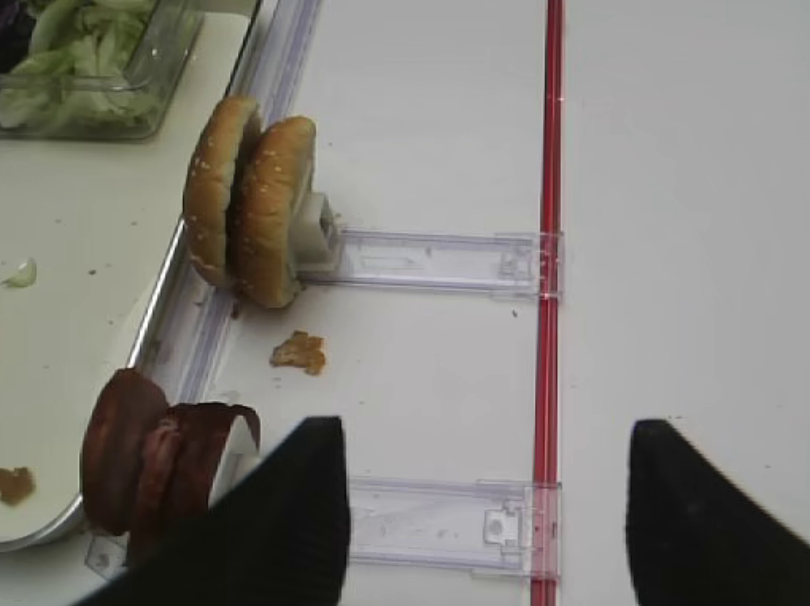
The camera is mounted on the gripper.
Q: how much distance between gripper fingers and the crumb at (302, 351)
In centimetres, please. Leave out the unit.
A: 26.9
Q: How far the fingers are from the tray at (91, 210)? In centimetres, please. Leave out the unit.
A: 37.4
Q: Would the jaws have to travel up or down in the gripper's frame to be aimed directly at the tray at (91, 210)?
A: down
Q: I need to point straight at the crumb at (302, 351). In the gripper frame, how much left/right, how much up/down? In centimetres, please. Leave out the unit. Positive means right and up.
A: (-8.8, -10.2)
